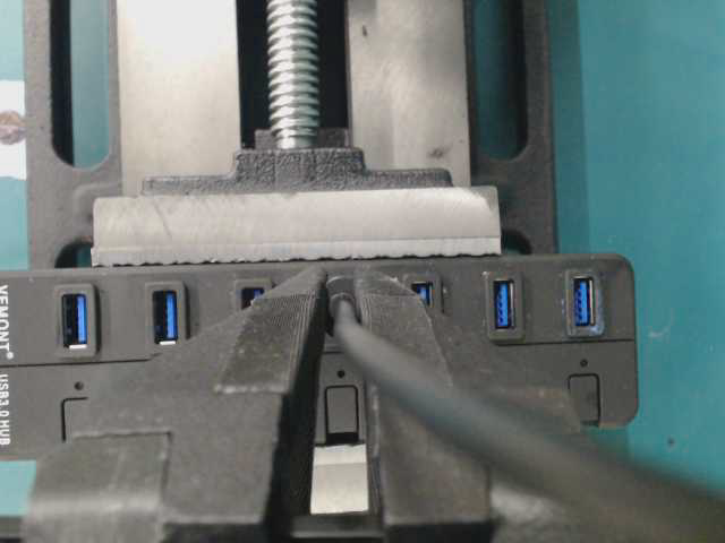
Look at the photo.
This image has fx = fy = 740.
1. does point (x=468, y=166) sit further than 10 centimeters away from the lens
Yes.
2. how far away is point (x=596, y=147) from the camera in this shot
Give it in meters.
Approx. 0.244 meters.
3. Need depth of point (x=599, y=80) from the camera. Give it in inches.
Approx. 9.6 inches.
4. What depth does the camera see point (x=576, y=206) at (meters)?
Approx. 0.244 meters.
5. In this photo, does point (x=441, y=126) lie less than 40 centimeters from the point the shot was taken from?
Yes.
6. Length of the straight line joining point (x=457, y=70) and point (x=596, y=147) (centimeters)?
Approx. 6.4 centimeters.
